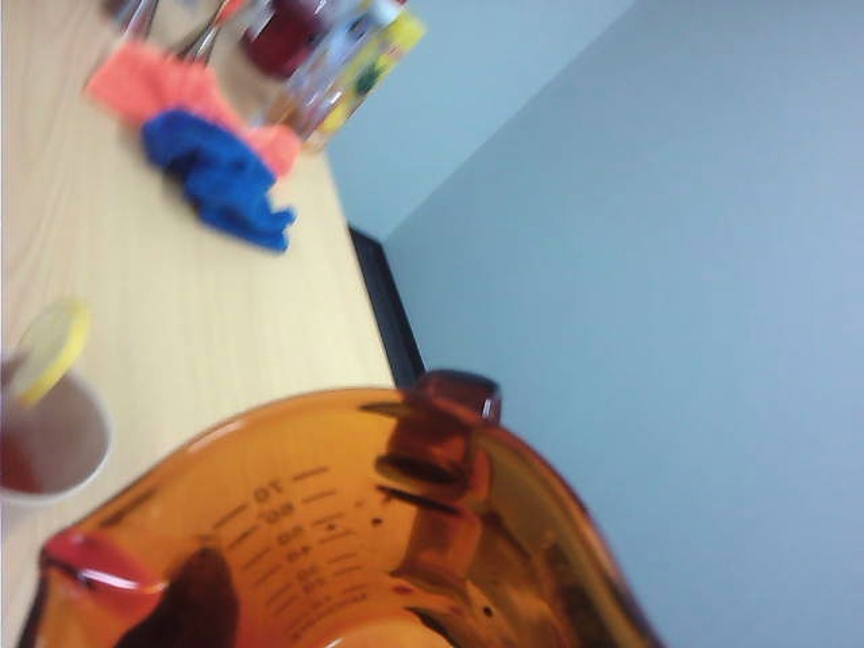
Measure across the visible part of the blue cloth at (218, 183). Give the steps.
Actual size ≈ 7.6 cm
Opposite edges: (195, 203), (253, 153)
Size in pixels = √((253 - 195)² + (203 - 153)²) = 77 px
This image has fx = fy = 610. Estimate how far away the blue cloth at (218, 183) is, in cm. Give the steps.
Depth = focal length × actual size / size in pixels = 610 × 7.6 / 77 = 60.2 cm
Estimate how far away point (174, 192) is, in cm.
61.1
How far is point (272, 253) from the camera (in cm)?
67.4
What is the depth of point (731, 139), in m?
1.750
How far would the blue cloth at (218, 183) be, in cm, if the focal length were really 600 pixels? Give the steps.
Depth = focal length × actual size / size in pixels = 600 × 7.6 / 77 = 59.2 cm
